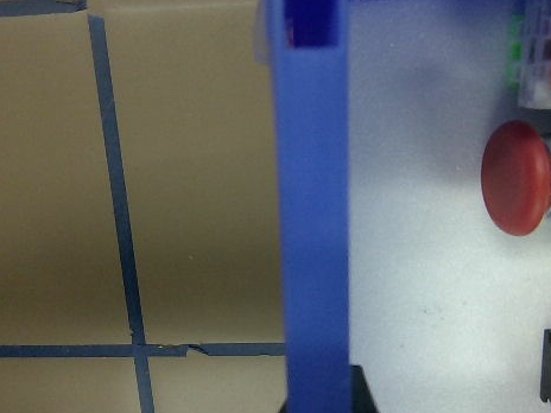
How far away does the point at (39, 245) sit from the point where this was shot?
391 millimeters.
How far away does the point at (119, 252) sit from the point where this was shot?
386 millimeters.
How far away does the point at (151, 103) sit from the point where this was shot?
359 millimeters.
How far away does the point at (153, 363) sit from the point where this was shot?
405 millimeters.
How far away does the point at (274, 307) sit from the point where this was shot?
385 millimeters.
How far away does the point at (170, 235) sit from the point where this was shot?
379 millimeters.
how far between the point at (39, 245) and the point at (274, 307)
171 millimeters.
